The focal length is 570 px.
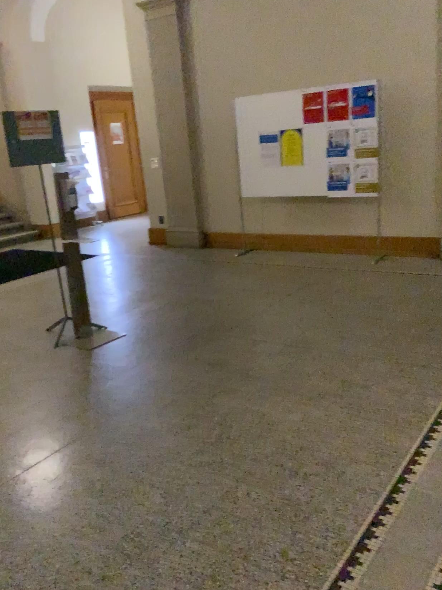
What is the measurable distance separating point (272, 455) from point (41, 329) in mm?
2906

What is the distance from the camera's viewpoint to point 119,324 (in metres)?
5.00

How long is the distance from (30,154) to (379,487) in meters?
3.51

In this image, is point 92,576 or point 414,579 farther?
point 92,576

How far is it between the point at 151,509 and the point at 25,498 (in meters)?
0.61

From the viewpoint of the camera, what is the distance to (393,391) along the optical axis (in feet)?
10.9

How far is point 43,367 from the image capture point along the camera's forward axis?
4.19 meters

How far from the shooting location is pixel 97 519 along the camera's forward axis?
2415mm

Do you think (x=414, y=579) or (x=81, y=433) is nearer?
(x=414, y=579)

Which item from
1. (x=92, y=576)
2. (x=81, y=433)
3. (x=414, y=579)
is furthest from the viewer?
(x=81, y=433)

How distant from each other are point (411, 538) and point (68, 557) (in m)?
1.31

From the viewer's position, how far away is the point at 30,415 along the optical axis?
3448 mm

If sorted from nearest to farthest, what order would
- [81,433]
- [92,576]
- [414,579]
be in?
[414,579], [92,576], [81,433]

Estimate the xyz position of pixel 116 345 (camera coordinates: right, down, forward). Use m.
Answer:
(-0.82, 0.40, 4.50)

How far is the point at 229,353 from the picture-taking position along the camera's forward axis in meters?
4.15

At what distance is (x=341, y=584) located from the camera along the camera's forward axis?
6.45ft

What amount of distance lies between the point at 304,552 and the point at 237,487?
0.51 m

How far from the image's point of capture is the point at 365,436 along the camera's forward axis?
2.88 m

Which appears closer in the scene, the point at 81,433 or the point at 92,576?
the point at 92,576

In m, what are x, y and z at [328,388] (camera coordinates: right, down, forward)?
(0.65, 0.57, 3.46)

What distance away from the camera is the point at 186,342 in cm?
444

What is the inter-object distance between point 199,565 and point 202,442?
900 millimetres

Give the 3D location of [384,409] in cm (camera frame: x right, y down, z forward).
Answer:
(90, 63, 312)
